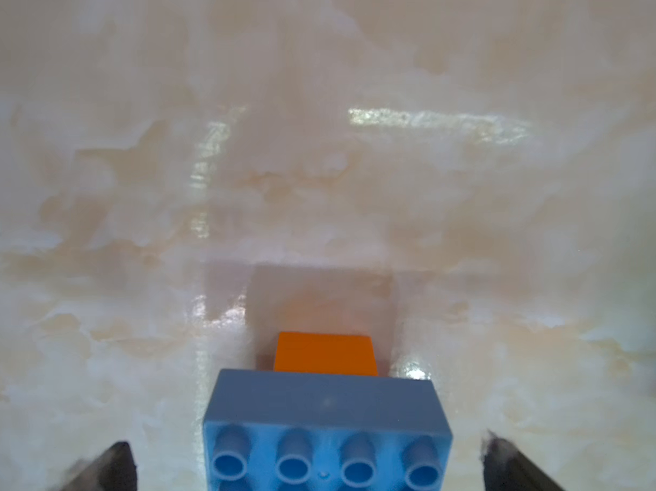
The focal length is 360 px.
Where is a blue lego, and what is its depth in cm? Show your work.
Location: (323, 482)
Edges: (207, 480), (442, 480)
Apparent size = 442 − 207 = 235 px
Real size ≈ 5.7 cm
Distance from the camera = focal length × real size ÷ apparent size = 360 × 5.7 ÷ 235 = 8.7 cm
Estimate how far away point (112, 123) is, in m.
0.10
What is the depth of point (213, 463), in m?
0.08
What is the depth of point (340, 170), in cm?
10.6
